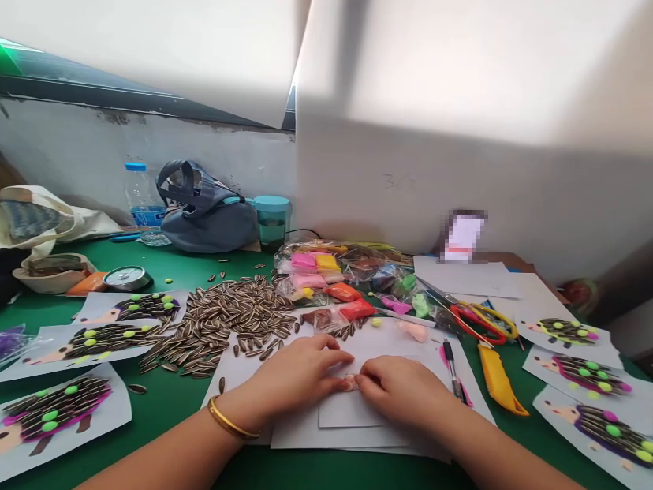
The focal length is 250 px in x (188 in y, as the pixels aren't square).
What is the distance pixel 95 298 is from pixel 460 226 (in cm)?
74.4

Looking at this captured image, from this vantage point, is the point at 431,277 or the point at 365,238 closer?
the point at 431,277

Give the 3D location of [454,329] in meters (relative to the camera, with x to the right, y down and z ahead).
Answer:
(0.222, 0.194, 0.409)

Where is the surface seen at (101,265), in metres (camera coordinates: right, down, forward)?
(-0.457, 0.057, 0.545)

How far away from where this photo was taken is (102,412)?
0.284m

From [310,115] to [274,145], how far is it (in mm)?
102

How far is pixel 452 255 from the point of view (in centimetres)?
61.2

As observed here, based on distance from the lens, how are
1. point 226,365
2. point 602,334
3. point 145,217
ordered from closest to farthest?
point 226,365
point 602,334
point 145,217

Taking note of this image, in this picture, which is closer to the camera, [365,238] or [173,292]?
[173,292]

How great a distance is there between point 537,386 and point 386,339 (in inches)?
9.21

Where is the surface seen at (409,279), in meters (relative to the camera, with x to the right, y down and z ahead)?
(0.168, 0.094, 0.494)

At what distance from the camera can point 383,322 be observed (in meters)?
0.430

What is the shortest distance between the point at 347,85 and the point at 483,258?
1.864 feet

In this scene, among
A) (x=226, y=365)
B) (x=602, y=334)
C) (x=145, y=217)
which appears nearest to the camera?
(x=226, y=365)

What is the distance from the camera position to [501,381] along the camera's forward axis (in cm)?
32.0

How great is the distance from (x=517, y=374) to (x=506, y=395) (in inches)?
3.05

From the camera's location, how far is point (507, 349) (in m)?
0.394

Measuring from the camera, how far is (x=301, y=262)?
1.623 ft

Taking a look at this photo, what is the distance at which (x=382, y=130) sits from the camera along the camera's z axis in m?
0.481

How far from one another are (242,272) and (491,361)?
0.494 m

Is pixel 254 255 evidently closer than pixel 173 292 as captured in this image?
No

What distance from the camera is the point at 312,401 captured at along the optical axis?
0.277 m

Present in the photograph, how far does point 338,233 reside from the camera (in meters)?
0.663
